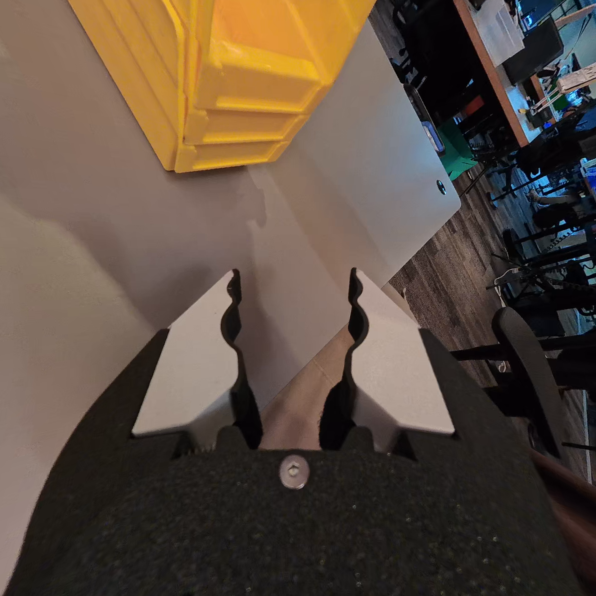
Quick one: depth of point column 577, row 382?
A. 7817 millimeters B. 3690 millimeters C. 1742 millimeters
C.
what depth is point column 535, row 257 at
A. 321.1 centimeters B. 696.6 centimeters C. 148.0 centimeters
A.
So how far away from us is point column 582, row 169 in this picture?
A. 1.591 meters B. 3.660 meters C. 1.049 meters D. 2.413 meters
B.
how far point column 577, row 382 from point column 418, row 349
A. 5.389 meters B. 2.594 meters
B.
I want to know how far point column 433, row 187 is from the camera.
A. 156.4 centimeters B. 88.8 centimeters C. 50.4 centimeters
C.
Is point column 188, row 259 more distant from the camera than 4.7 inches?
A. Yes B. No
A.
